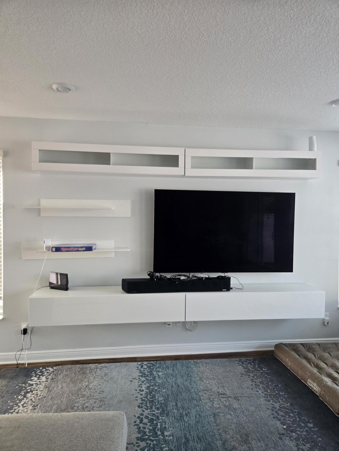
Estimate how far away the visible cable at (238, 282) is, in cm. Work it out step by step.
Edges: (232, 275), (232, 289)
Real size ≈ 15.7 cm
Size in pixels = 289 - 275 = 14 px
Focal length ≈ 300 px
Distance from the camera = focal length * real size / size in pixels = 300 * 15.7 / 14 = 336.4 cm
